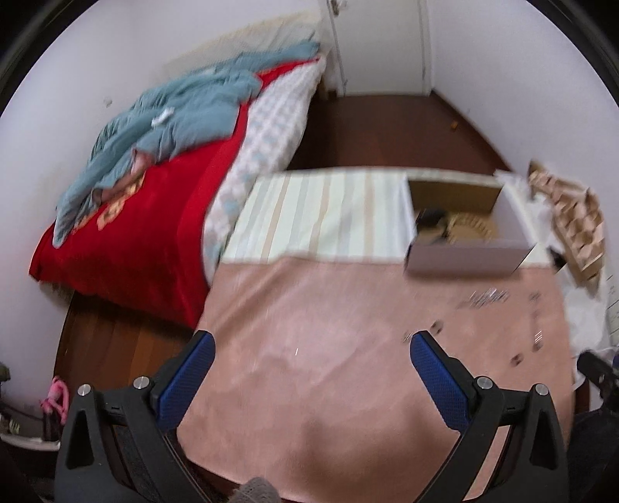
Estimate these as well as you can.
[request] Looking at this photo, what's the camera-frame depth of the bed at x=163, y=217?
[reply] 38.4 centimetres
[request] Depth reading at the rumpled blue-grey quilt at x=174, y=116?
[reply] 56.6 centimetres
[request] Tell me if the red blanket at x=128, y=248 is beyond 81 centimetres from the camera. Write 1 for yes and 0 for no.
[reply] 0
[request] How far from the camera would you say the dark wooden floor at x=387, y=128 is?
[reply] 134.4 centimetres
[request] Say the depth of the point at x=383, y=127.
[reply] 136.0 centimetres
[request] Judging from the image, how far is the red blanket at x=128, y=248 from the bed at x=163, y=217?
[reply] 12.4 centimetres
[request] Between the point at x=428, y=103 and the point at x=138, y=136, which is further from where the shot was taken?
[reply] the point at x=428, y=103
